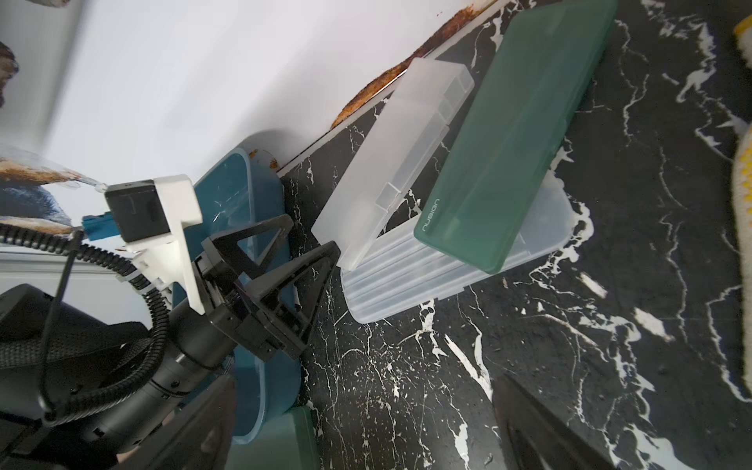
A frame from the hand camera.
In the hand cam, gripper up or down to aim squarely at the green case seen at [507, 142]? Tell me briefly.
Shift up, then it points at the green case seen at [507, 142].

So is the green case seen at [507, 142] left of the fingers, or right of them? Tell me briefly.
The green case seen at [507, 142]? right.

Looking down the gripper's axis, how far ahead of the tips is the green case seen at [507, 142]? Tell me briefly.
About 0.141 metres, forward only.

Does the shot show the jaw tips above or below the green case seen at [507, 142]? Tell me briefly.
In the shot, the jaw tips are below the green case seen at [507, 142].

